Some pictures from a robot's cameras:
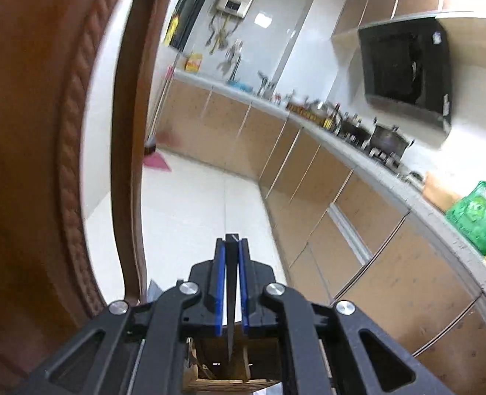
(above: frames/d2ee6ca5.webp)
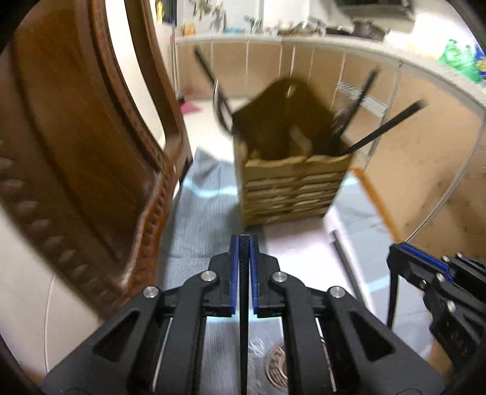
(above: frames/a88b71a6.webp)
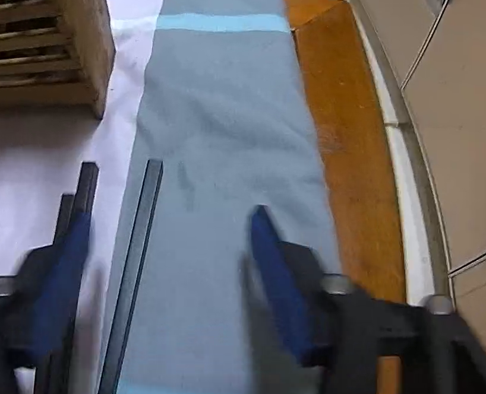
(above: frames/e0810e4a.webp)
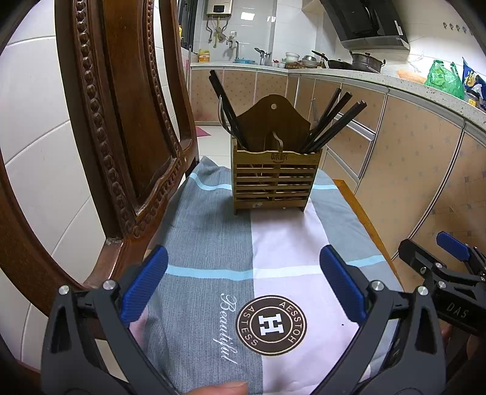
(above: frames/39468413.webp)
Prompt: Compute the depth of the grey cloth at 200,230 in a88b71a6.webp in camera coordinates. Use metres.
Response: 0.271 meters

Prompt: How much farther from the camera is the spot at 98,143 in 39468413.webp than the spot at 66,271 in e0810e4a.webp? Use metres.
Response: 0.029 meters

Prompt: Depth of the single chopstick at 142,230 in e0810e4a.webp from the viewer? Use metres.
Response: 0.153 meters

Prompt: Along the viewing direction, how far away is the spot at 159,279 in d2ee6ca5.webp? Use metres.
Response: 0.923 meters

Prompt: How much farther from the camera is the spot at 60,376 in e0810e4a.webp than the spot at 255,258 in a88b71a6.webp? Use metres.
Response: 0.024 meters

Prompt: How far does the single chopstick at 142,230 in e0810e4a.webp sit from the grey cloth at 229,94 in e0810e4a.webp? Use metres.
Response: 0.082 meters

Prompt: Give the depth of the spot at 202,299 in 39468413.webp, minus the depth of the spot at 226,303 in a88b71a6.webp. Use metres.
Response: 0.136 meters

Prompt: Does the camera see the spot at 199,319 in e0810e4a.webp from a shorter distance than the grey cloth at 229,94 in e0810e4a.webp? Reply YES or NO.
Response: YES

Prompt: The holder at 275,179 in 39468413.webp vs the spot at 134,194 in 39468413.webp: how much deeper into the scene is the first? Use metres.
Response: 0.117 meters

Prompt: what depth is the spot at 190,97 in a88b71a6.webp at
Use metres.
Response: 1.899 meters

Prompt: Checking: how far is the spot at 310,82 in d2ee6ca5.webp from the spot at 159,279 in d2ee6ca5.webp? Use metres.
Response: 2.137 meters

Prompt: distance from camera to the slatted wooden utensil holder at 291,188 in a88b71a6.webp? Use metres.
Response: 0.222 meters

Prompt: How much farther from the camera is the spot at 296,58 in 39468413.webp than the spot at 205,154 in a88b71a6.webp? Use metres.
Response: 1.279 meters

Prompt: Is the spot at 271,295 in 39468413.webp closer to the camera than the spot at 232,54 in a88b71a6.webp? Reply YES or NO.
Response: YES

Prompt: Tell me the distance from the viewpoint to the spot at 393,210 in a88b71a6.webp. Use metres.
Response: 0.561 meters

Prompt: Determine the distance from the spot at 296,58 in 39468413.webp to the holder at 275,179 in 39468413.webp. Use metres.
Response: 2.131 meters

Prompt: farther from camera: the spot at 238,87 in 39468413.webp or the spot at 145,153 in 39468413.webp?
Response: the spot at 238,87 in 39468413.webp

